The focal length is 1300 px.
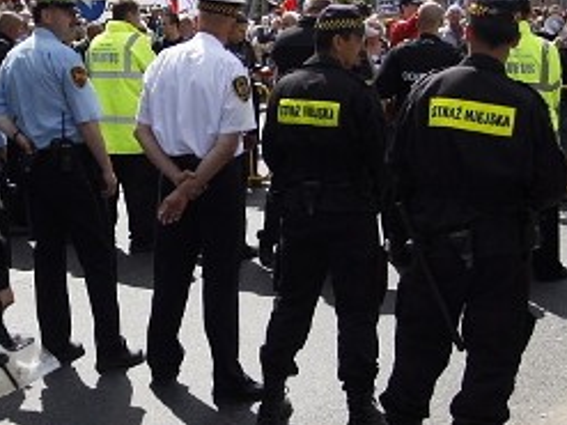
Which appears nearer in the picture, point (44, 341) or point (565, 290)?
point (44, 341)

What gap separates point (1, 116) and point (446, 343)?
3.11 metres

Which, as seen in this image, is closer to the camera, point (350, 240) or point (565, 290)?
point (350, 240)

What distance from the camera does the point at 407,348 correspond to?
563 cm

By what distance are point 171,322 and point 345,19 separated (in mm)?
1888

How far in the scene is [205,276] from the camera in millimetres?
6655

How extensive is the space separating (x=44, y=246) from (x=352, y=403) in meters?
2.08

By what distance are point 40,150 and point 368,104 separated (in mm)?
2063

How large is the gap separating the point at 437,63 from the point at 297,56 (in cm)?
133

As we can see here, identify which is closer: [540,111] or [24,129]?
[540,111]

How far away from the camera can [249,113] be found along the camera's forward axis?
21.7 feet

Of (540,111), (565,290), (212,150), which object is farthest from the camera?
(565,290)

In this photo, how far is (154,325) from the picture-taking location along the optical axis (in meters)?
6.85

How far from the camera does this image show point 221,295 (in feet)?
21.7

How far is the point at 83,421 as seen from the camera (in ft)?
20.8

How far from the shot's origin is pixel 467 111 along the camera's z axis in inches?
211

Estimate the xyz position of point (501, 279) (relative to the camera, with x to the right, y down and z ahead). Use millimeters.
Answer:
(872, 266, 5365)

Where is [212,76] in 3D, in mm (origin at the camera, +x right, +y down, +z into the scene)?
(-363, -691, 6620)

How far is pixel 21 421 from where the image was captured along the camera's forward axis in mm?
6328

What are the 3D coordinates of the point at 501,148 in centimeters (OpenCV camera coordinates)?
(87, -26, 531)

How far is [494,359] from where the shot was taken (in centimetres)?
538

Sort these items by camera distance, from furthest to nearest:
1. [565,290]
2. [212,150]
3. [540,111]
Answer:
1. [565,290]
2. [212,150]
3. [540,111]

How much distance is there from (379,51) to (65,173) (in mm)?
6537
